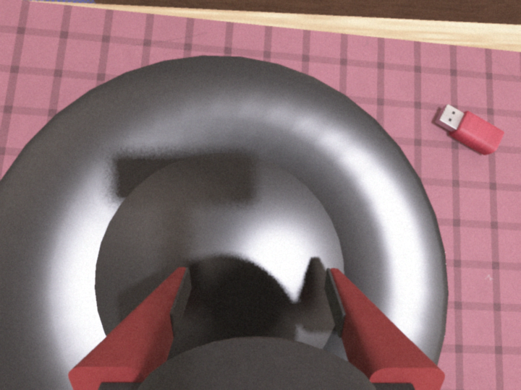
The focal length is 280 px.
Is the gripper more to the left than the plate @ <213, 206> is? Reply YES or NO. NO
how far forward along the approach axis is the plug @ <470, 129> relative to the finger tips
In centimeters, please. 5.9 cm along the approach axis.
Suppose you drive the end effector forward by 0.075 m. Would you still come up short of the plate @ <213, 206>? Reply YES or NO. NO
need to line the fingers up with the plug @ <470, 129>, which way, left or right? Should be right.
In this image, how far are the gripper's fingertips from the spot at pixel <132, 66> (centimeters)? Something like 14.5 cm.
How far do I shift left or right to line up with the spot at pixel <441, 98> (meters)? Approximately 0.118 m right.
